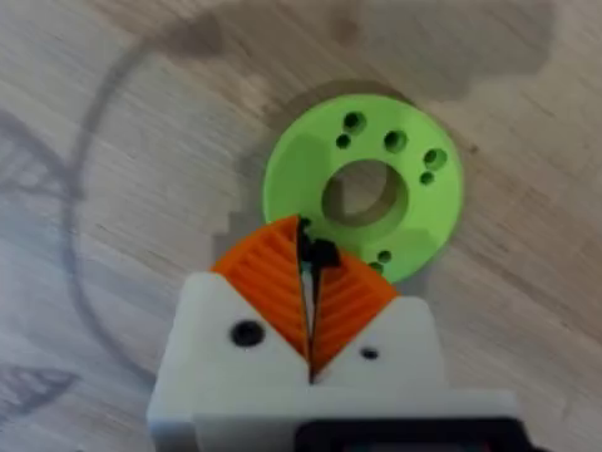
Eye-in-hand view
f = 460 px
Camera-to-flat green disc near x=365, y=188 range? [centimetres] Number only.
20.9
What depth does the camera see the surface at x=20, y=23 at? [centimetres] Number only.
18.4
How far back from the lens is the surface at x=192, y=167? [centimetres] Number only.
20.8
For this image, is the camera closer to the surface at x=118, y=173 or not, when compared with the surface at x=247, y=259?
No
